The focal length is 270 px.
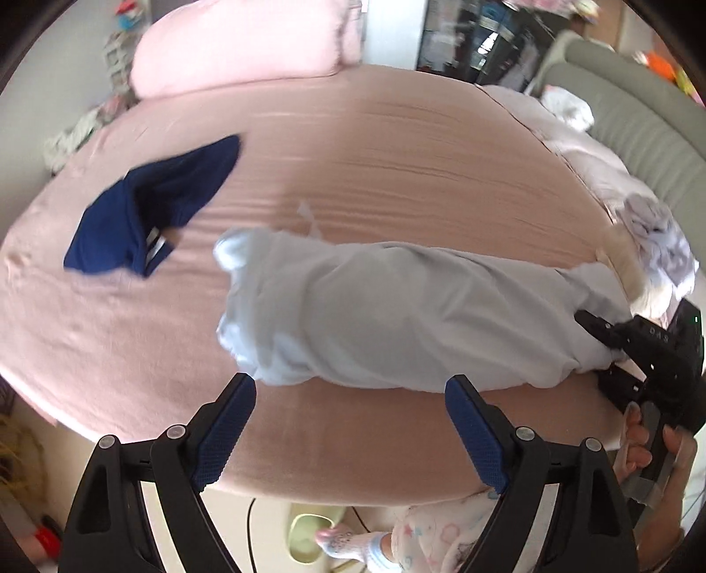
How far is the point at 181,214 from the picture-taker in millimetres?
268

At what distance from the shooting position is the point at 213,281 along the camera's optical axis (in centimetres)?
24.0

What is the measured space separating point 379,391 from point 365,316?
2.50 inches

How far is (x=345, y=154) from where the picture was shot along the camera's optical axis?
0.38 metres

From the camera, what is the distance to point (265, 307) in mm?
172

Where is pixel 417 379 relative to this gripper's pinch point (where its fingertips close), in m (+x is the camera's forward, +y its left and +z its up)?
(0.047, -0.046, -0.019)

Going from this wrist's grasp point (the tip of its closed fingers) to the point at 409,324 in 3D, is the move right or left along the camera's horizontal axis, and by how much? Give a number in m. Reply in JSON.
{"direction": "right", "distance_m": 0.040}

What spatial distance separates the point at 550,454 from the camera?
52 millimetres

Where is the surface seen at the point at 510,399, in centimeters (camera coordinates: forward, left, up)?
(19.7, -13.9, -8.6)

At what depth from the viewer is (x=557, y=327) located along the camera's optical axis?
7.33 inches

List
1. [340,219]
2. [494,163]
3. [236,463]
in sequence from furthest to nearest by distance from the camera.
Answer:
1. [494,163]
2. [340,219]
3. [236,463]

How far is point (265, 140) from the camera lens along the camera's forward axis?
0.40 m

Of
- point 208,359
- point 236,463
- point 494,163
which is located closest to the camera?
point 236,463

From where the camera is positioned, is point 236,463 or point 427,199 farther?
point 427,199

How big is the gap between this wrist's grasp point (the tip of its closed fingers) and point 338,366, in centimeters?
4.6

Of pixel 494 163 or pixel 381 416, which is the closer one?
pixel 381 416

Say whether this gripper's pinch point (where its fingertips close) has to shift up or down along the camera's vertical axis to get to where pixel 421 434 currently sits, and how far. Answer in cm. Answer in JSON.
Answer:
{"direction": "down", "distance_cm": 6.5}

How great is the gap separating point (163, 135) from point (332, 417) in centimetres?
67.8

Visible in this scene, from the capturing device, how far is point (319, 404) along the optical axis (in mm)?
191

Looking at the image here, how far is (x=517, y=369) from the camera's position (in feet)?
0.59

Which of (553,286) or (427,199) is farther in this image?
(427,199)

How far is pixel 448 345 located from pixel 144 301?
0.28m

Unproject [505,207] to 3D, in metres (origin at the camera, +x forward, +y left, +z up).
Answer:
(0.340, -0.229, 0.138)

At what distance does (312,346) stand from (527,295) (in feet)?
0.58

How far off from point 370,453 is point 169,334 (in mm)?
198

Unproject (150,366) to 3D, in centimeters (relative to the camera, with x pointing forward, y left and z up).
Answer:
(19.0, 17.6, -5.8)

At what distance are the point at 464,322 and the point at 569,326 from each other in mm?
115
